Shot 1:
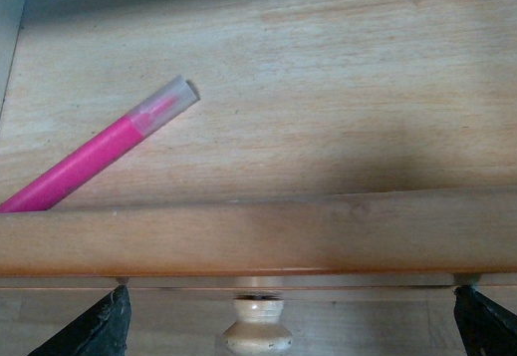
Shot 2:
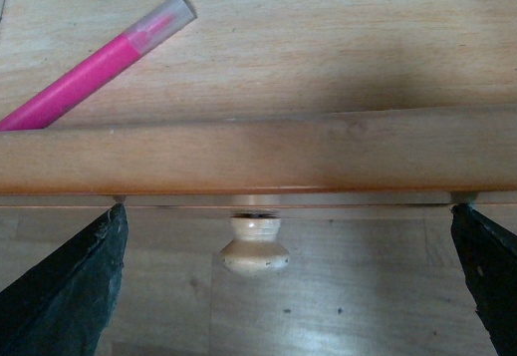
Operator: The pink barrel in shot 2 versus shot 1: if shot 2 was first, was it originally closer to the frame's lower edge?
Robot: No
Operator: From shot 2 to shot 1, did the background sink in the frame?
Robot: Yes
